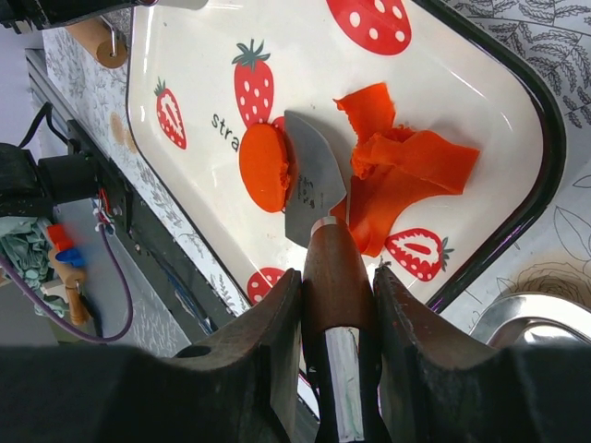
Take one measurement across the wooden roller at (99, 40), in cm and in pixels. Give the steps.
Real size ≈ 3.0 cm
Opposite edges: (89, 51), (109, 30)
Size in the image = sqrt((109 - 89)^2 + (51 - 30)^2) = 29 px
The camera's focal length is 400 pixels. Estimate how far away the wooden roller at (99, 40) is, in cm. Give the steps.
Distance from the camera = focal length * real size / size in the image = 400 * 3.0 / 29 = 41.4 cm
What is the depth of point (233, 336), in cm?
8.3
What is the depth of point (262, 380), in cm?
6.4
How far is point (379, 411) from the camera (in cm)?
10.5
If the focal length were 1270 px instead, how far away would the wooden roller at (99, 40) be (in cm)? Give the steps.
Distance from the camera = focal length * real size / size in the image = 1270 * 3.0 / 29 = 131.4 cm
